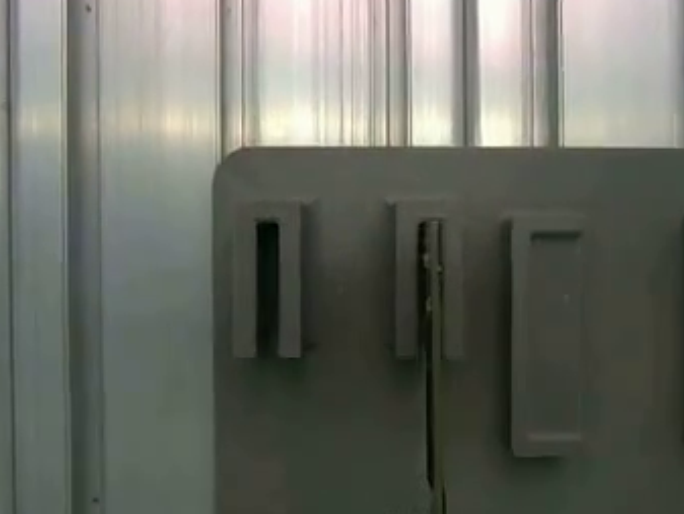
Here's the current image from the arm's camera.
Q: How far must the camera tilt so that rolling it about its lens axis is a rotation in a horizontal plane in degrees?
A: 2
